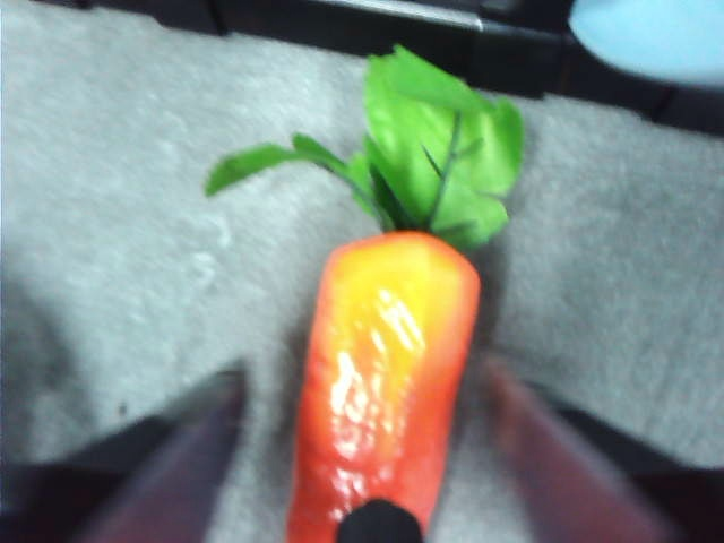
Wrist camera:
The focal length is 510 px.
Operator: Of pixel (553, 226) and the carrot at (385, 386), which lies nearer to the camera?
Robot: the carrot at (385, 386)
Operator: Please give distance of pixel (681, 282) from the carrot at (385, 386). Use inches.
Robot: roughly 3.7 in
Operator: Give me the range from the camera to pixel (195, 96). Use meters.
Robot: roughly 0.173 m
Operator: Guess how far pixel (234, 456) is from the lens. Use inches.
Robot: roughly 4.7 in
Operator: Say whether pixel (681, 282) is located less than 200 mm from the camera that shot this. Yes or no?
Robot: yes
